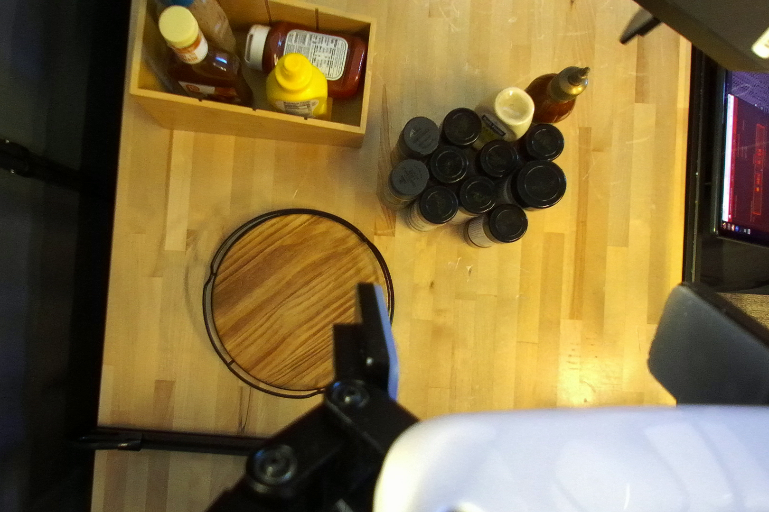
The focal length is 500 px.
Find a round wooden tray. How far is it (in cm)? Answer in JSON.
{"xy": [294, 260], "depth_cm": 64.8}
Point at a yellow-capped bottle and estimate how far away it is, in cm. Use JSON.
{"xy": [297, 82], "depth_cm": 55.0}
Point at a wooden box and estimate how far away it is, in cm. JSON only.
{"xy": [183, 113], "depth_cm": 60.6}
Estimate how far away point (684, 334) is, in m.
0.14
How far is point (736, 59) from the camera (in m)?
0.30
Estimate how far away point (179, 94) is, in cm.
62.5
